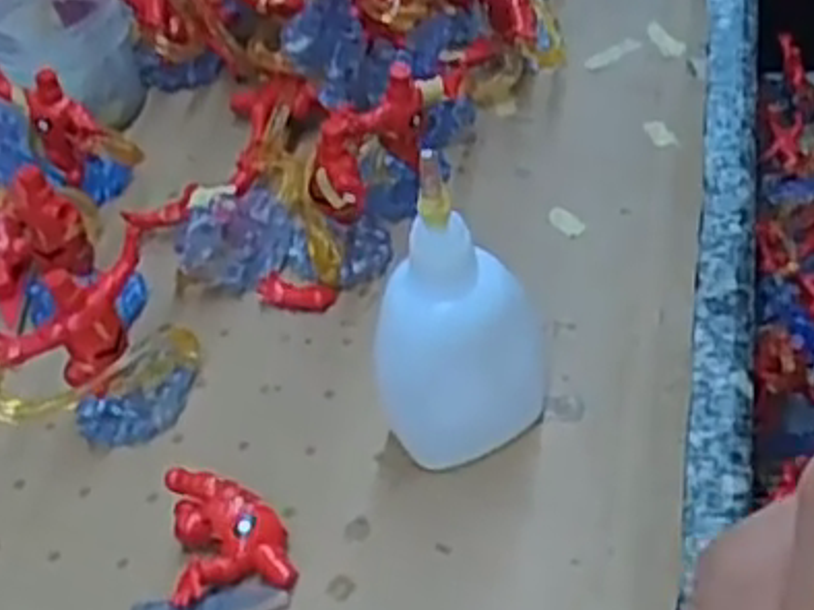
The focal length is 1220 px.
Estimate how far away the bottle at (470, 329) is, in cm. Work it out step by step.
Edges: (428, 149), (460, 467)
Actual span ≈ 8.3 cm
Span in pixels = sqrt((460 - 428)^2 + (467 - 149)^2) = 320 px
Depth = focal length * actual span / span in pixels = 1220 * 8.3 / 320 = 31.6 cm
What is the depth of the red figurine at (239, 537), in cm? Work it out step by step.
Edges: (186, 467), (186, 608)
Actual span ≈ 3.6 cm
Span in pixels = 608 - 467 = 141 px
Depth = focal length * actual span / span in pixels = 1220 * 3.6 / 141 = 31.1 cm
